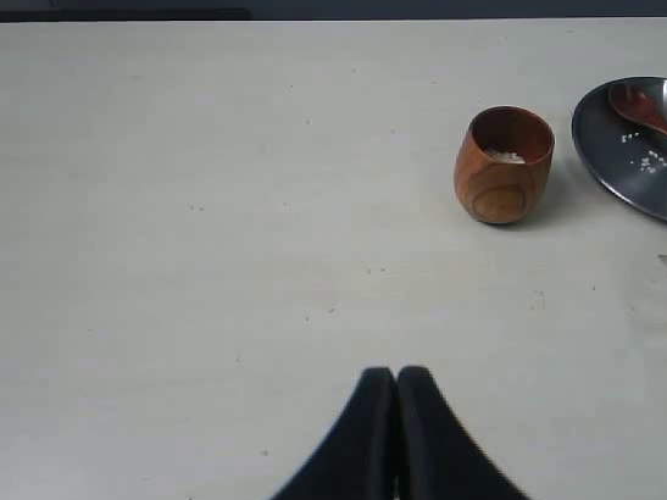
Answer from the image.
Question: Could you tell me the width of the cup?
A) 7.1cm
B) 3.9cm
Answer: A

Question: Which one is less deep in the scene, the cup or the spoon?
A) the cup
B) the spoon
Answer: A

